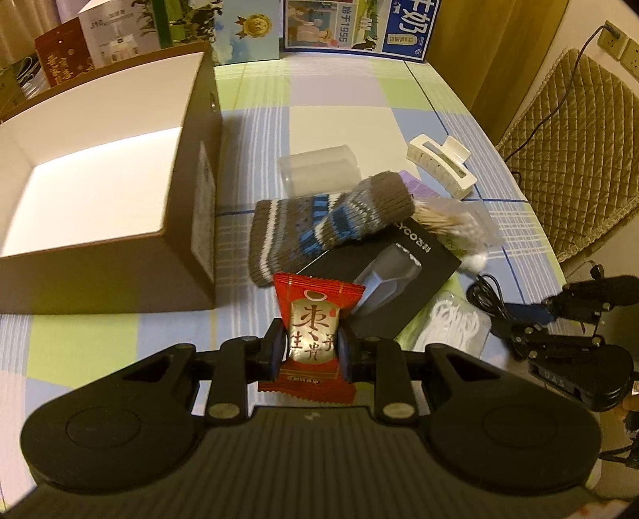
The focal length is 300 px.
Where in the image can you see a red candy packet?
[314, 339]

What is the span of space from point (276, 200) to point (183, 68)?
19.0 cm

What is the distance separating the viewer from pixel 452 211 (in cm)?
23.5

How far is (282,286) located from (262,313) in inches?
4.10

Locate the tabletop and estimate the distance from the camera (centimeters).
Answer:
(332, 92), 39.1 centimeters

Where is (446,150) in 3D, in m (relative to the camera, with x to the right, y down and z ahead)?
(0.155, -0.120, 0.307)

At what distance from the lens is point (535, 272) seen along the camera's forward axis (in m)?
0.269

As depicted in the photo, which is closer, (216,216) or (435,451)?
(435,451)

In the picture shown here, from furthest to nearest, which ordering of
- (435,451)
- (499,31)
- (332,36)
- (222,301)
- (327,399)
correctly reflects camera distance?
(499,31) → (332,36) → (222,301) → (327,399) → (435,451)

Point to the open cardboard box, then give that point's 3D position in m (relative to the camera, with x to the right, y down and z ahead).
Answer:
[108, 192], at (-0.237, -0.071, 0.281)

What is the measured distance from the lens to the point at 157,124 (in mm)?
318

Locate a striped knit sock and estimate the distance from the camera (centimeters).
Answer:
[332,226], 21.4 centimeters

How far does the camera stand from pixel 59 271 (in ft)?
0.465

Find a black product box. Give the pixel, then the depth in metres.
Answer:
(395, 280), 0.208 metres

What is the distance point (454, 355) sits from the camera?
85mm

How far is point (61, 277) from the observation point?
0.149 m

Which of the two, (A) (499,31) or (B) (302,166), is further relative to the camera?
(A) (499,31)

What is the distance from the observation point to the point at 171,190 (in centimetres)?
14.5

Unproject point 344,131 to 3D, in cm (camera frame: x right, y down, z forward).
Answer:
(3.9, -15.2, 34.8)

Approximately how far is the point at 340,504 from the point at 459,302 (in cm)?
21.7

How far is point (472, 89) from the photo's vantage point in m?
0.648

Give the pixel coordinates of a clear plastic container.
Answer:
(320, 172)

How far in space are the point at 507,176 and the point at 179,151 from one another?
1.295 feet
